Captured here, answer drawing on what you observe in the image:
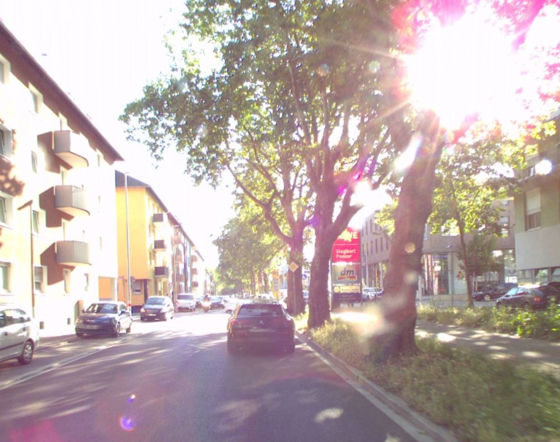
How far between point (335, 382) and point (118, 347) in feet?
30.7

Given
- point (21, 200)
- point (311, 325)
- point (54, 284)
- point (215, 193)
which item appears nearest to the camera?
point (311, 325)

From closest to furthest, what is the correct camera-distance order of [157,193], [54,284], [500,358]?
1. [500,358]
2. [54,284]
3. [157,193]

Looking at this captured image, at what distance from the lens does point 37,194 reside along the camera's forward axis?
23.1 meters

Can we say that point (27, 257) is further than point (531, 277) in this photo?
No

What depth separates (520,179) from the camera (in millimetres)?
39702

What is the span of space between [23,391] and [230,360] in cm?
461

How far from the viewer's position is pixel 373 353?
948 cm

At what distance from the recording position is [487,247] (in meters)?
50.8

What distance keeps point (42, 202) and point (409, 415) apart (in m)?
21.9

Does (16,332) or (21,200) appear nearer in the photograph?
(16,332)

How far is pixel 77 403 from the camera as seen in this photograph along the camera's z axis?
693 cm

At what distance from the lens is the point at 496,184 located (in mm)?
32449

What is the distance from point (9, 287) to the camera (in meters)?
19.9

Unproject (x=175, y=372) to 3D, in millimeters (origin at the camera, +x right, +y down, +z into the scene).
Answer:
(-2134, 2990, 9774)

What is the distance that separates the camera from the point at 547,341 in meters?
11.1

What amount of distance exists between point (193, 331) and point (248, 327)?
969 centimetres

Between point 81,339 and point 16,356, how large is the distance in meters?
7.51

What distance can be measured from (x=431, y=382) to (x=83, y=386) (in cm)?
582

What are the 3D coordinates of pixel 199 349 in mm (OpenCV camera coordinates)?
(-2319, 3575, 13851)

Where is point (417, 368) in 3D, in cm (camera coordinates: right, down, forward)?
(206, 224, 774)

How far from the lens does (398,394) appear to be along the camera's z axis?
7.00 m

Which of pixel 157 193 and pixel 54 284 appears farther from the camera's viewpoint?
pixel 157 193
